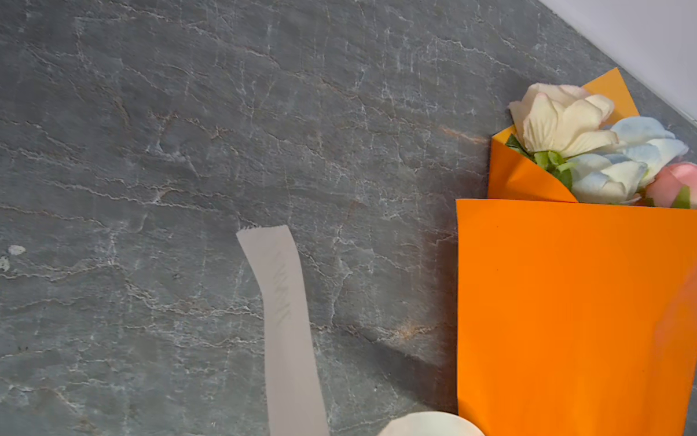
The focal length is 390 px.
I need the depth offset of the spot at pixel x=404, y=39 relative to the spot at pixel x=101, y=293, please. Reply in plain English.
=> The difference in camera distance, the spot at pixel x=404, y=39 minus the spot at pixel x=101, y=293, is 14.1 cm.
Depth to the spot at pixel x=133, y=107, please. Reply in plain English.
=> The camera is separated from the spot at pixel x=133, y=107 by 25.0 cm.
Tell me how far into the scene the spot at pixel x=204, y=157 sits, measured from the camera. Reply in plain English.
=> The spot at pixel x=204, y=157 appears at a camera distance of 26.2 cm.
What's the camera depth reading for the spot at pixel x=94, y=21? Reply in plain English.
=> The spot at pixel x=94, y=21 sits 25.3 cm from the camera.
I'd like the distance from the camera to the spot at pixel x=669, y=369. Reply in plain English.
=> Relative to the camera, the spot at pixel x=669, y=369 sits at a depth of 31.5 cm.
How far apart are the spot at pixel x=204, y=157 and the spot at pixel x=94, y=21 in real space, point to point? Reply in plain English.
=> Going straight from the spot at pixel x=204, y=157 to the spot at pixel x=94, y=21 covers 10.5 cm.
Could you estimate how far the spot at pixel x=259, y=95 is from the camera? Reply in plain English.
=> From where the picture was taken, the spot at pixel x=259, y=95 is about 29.0 cm away.
